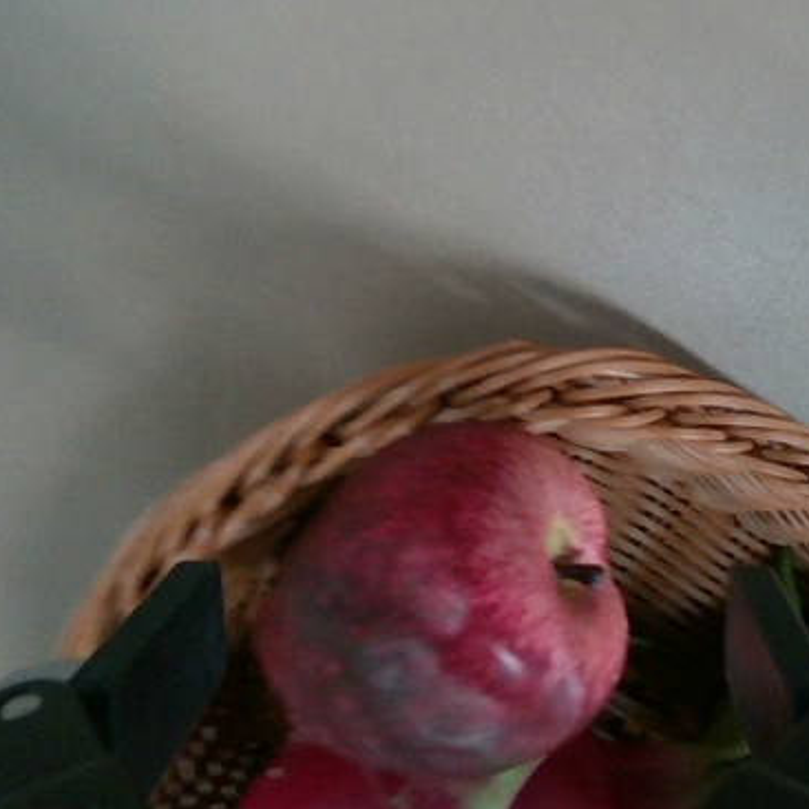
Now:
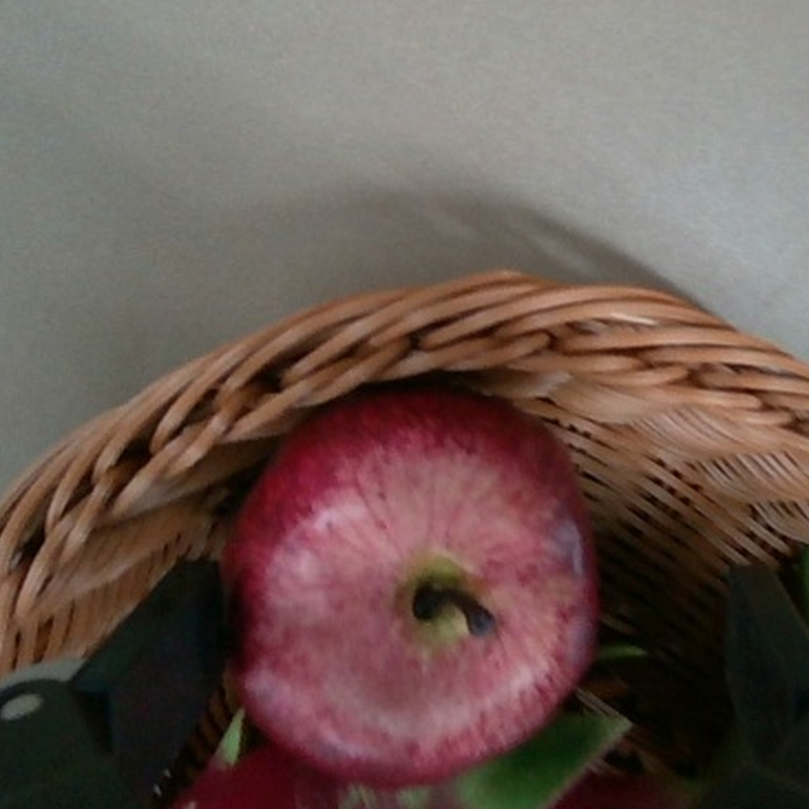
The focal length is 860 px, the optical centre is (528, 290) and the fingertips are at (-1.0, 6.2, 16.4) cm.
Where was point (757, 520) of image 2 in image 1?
[738, 527]
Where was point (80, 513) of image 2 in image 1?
[189, 548]
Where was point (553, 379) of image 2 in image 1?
[557, 422]
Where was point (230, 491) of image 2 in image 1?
[294, 524]
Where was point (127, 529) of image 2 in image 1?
[221, 558]
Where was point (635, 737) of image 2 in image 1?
[645, 719]
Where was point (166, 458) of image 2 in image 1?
[254, 502]
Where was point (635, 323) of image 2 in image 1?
[622, 377]
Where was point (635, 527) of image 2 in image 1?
[634, 537]
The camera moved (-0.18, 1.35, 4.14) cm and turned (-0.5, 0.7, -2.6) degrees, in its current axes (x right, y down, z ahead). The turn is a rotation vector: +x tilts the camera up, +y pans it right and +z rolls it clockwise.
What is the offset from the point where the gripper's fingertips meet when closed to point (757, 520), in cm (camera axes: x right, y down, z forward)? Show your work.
Same point in image 1: (738, 527)
Lens distortion: small
Without the rotation = (738, 527) rotated by (0.5, -0.7, 2.6) degrees = (716, 527)
Shift in x = 716 - 757 = -41 px
Pixels from centre = 716 - 528 = 188 px
Depth = (focal length · move right - pixels from centre · move ahead) / shift = (860 · (-0.18) - 188 · 4.14) / (-41) = (-154.8 - 778.32) / (-41) = -933.12 / (-41) = 22.8 cm
Right of the camera = (x - centre x) · depth / focal length = (757 - 528) · 22.8 / 860 = 6.1 cm
Down from the camera = (y - centre y) · depth / focal length = (520 - 290) · 22.8 / 860 = 6.1 cm
From the fingertips = (right, down, depth) - fingertips = (6.1, 6.1, 22.8) - (-1.0, 6.2, 16.4) = (7.1, -0.1, 6.4) cm
Would closing now pinch that exact spot? no
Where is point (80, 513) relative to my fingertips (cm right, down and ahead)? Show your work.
Same point in image 1: (189, 548)
Lens distortion: small
Without the rotation = (189, 548) rotated by (0.5, -0.7, 2.6) degrees = (166, 525)
Shift in x = 166 - 80 = 86 px
Pixels from centre = 166 - 528 = -362 px
Depth = (focal length · move right - pixels from centre · move ahead) / shift = (860 · (-0.18) - (-362) · 4.14) / 86 = (-154.8 - (-1498.68)) / 86 = 1343.88 / 86 = 15.6 cm
Right of the camera = (x - centre x) · depth / focal length = (80 - 528) · 15.6 / 860 = -8.1 cm
Down from the camera = (y - centre y) · depth / focal length = (513 - 290) · 15.6 / 860 = 4.0 cm
From the fingertips = (right, down, depth) - fingertips = (-8.1, 4.0, 15.6) - (-1.0, 6.2, 16.4) = (-7.1, -2.2, -0.8) cm
Would closing now pinch that exact spot? no
